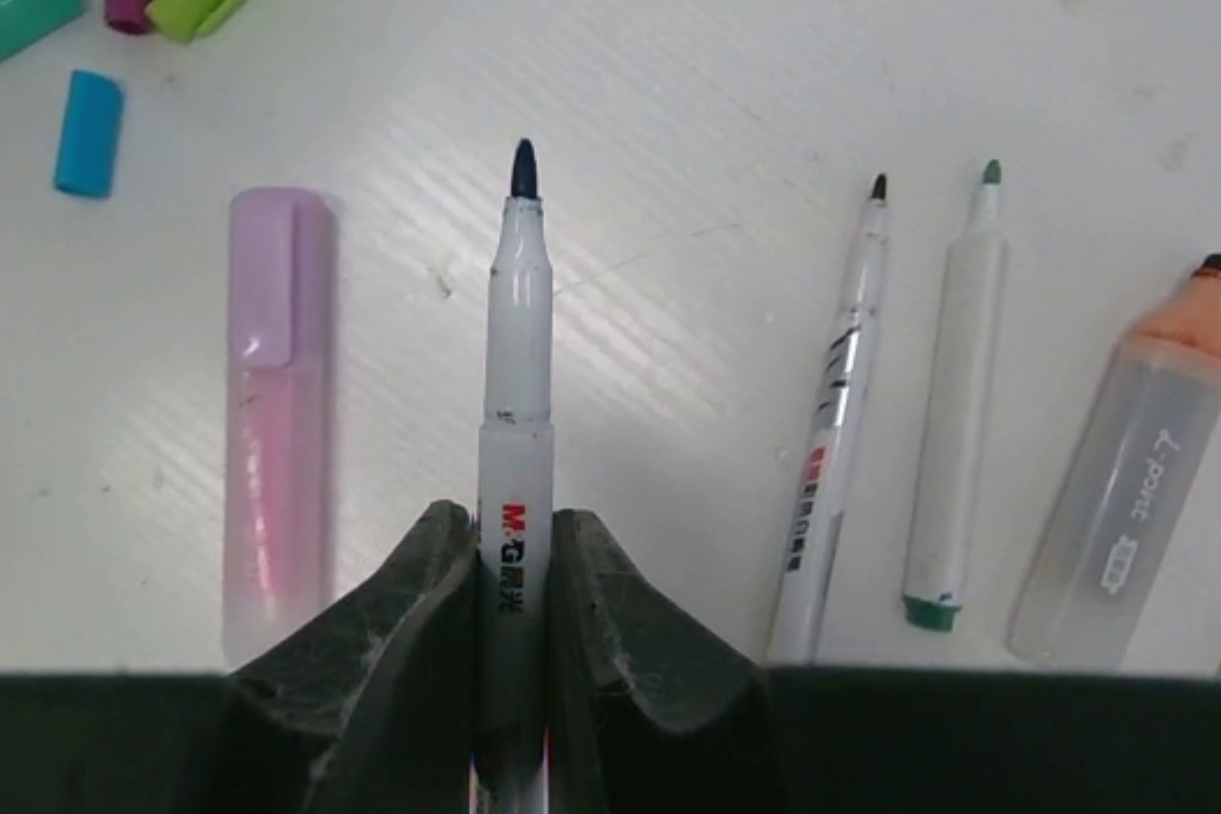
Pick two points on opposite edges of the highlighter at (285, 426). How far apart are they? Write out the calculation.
True size ≈ 2.6 cm
Edges: (226, 426), (333, 427)
Apparent size = √((333 - 226)² + (427 - 426)²) = 107 px
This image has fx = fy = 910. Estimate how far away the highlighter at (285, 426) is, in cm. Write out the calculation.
Distance = focal length × true size / apparent size = 910 × 2.6 / 107 = 22.1 cm
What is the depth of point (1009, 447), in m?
0.215
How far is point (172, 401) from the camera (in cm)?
23.2
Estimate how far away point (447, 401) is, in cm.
22.7
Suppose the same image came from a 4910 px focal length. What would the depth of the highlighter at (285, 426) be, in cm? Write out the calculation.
Distance = focal length × true size / apparent size = 4910 × 2.6 / 107 = 119.3 cm
